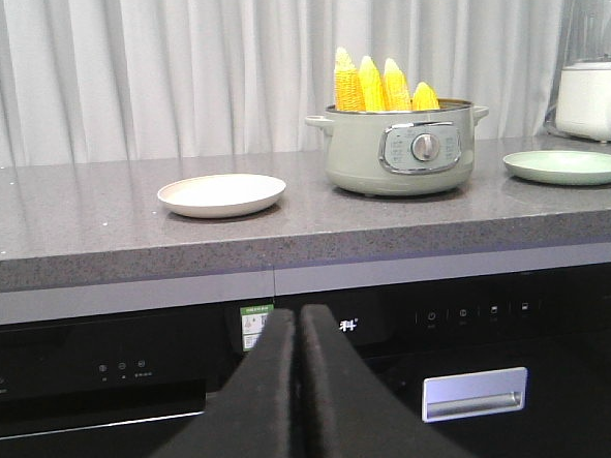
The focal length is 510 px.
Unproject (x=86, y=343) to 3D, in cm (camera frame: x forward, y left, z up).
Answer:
(65.7, 27.9, -14.6)

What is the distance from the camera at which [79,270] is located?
2.041 feet

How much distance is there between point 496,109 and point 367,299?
32.64 inches

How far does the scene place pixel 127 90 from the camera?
116.9 cm

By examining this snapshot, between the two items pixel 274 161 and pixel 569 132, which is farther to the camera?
pixel 569 132

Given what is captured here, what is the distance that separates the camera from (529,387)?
79.9cm

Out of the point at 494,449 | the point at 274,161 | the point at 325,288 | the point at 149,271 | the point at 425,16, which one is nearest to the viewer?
the point at 149,271

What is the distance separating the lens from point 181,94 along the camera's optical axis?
119.3cm

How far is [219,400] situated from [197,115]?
1.176m

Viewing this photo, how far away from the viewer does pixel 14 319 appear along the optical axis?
0.630 metres

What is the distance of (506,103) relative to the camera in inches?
51.07

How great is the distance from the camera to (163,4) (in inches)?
44.40

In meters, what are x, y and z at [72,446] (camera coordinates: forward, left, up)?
(0.687, 0.307, -0.286)

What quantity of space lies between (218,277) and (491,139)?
91.7 centimetres

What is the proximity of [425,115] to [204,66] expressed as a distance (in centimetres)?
62.7

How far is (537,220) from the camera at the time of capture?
697 mm

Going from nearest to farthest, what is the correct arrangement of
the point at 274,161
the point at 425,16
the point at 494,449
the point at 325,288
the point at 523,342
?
the point at 325,288
the point at 523,342
the point at 494,449
the point at 274,161
the point at 425,16

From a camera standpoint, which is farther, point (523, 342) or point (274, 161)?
point (274, 161)

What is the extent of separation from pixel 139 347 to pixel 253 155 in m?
0.637

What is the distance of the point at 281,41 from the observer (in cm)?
118.6

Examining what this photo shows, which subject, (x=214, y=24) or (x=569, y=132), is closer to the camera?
(x=214, y=24)

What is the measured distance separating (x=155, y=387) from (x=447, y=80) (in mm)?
980

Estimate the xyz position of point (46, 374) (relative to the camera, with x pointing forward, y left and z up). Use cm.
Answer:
(65.9, 33.0, -18.5)
